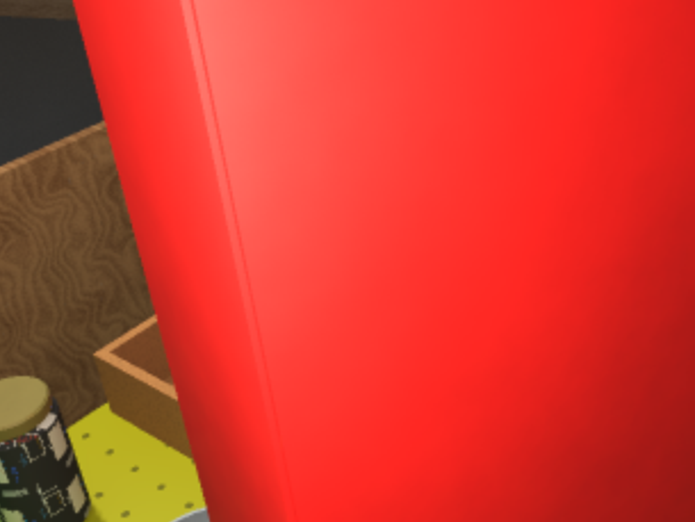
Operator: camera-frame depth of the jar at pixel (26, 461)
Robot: approximately 87.2 centimetres
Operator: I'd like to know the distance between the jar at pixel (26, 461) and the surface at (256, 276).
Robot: approximately 54.3 centimetres
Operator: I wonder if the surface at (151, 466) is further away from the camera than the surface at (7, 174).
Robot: no
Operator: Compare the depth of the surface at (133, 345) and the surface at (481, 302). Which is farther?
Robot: the surface at (133, 345)
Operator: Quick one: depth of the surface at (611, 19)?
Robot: approximately 44.2 centimetres
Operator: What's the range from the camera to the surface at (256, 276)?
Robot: approximately 40.7 centimetres
